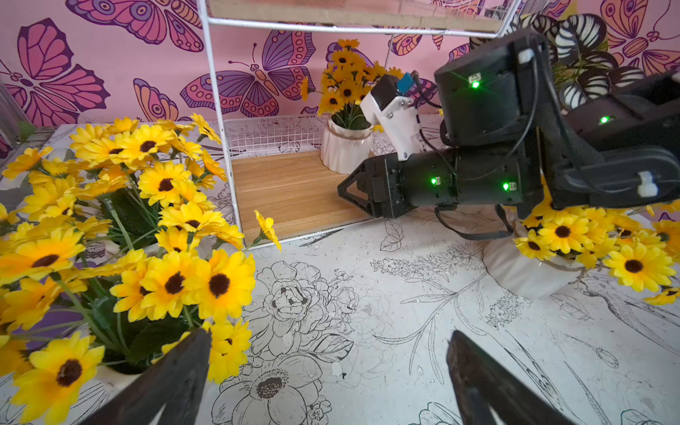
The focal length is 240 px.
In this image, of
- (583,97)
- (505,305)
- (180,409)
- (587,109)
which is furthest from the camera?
(583,97)

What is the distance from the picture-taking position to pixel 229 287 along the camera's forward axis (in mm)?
137

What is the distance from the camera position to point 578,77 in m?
0.36

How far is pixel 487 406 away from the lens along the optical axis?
0.08 meters

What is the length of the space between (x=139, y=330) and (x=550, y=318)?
1.457 feet

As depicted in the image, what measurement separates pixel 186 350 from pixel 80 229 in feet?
0.48

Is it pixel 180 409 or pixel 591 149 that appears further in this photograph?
pixel 591 149

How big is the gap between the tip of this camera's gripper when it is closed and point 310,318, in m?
0.19

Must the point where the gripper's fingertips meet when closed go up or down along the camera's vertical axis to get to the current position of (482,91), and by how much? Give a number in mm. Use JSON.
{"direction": "up", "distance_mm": 127}

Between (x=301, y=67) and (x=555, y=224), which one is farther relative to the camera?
(x=301, y=67)

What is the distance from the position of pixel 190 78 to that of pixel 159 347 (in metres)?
0.53

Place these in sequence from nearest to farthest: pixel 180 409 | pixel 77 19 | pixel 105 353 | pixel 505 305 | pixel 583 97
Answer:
pixel 180 409, pixel 105 353, pixel 505 305, pixel 583 97, pixel 77 19

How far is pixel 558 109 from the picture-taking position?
161mm

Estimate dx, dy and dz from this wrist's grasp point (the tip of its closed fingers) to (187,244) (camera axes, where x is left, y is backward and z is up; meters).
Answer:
(0.098, -0.069, 0.027)

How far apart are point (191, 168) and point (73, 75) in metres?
0.46

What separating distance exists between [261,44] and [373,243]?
1.514 ft

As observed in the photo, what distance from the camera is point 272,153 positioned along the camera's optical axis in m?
0.48

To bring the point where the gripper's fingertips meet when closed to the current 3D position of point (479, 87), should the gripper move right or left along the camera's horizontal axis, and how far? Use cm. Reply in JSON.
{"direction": "right", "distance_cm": 10.6}

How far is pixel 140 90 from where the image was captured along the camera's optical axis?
0.50 metres

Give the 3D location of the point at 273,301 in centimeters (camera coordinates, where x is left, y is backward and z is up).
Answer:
(6.6, -27.9, -10.2)

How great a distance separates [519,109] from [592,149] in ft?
0.18

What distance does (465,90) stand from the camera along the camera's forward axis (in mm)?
171

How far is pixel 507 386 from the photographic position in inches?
2.66

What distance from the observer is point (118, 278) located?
16.5 centimetres

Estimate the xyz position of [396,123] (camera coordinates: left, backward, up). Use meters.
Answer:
(-0.076, -0.272, 0.091)

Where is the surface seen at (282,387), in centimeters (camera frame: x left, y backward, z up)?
(4.4, -22.4, -15.9)
